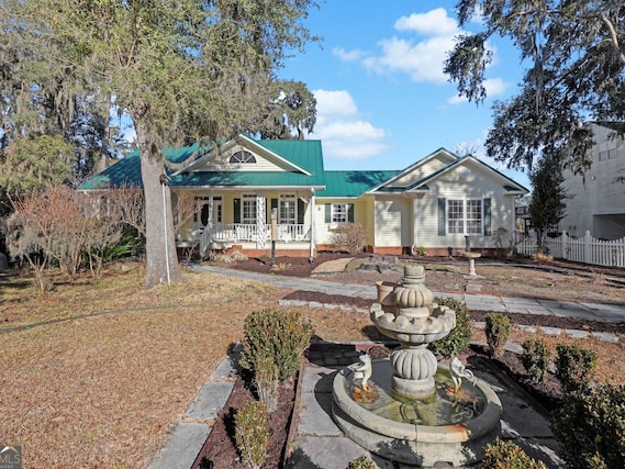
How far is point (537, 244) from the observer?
16944 millimetres

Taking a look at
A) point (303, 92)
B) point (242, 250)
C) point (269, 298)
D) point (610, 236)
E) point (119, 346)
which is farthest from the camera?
point (303, 92)

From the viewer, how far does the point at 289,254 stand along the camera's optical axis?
16.6 m

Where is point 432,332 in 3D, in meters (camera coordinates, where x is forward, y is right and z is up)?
(3.05, 1.03, -0.85)

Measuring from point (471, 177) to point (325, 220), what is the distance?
758 cm

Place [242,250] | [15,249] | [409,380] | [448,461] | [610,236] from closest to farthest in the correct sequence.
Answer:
[448,461] < [409,380] < [15,249] < [242,250] < [610,236]

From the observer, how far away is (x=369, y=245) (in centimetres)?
1848

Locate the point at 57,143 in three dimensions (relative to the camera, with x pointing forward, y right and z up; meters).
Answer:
(17.66, -13.17, 4.71)

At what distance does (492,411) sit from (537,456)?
399mm

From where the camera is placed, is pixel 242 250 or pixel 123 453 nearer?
pixel 123 453

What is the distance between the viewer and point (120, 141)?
84.4ft

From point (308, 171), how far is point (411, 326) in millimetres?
13897

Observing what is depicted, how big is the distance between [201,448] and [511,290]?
9.00m

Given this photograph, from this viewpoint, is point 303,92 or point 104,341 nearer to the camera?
point 104,341

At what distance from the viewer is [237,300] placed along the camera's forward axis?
25.5 ft

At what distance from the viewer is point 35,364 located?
4.33 metres

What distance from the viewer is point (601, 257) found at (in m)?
14.2

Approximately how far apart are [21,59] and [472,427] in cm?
2380

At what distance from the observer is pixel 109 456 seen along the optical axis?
2668mm

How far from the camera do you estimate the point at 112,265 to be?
1215 cm

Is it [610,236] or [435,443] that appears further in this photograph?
[610,236]

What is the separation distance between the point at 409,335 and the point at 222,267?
10729mm

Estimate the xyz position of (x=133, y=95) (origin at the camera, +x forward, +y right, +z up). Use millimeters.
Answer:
(7515, -3916, 3048)
